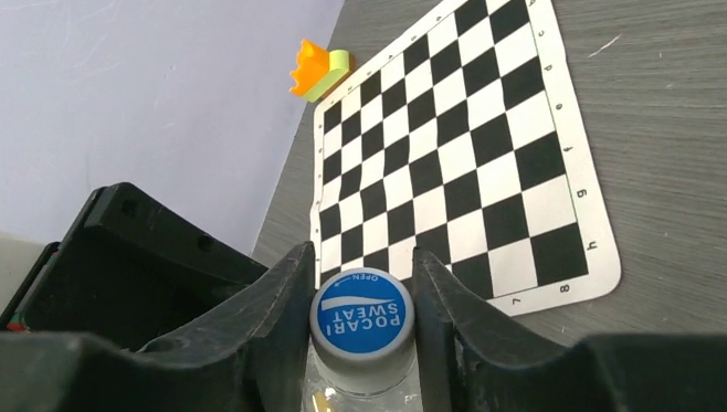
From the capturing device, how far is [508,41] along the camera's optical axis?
41.0cm

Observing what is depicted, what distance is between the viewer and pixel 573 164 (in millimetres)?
331

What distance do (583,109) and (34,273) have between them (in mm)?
336

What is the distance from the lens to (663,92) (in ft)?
0.976

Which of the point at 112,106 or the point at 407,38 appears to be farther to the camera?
the point at 112,106

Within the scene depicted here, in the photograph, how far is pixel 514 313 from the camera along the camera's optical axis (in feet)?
1.094

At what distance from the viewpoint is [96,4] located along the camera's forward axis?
0.589 m

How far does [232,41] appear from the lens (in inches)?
26.93

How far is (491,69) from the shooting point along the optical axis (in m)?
0.418

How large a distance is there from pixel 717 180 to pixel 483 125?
18.3cm

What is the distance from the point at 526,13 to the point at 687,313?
0.271m

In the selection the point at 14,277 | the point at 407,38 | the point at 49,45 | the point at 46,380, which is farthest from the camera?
the point at 49,45

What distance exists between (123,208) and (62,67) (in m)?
0.512

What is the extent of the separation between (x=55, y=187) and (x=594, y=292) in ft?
2.031

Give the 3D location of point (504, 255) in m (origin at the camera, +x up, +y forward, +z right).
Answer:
(-0.037, 0.355, 0.105)

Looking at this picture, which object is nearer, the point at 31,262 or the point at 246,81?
the point at 31,262

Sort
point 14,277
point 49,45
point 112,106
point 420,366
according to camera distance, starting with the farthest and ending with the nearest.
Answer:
point 112,106 → point 49,45 → point 14,277 → point 420,366

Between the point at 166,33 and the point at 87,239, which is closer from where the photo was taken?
the point at 87,239

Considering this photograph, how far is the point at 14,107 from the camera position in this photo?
0.564m

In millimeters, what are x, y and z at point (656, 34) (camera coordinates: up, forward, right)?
(114, 311, 195)

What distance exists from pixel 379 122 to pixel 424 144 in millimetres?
88

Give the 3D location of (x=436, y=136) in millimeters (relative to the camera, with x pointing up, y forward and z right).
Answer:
(65, 448, 69)

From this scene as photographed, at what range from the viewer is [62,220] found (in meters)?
0.613
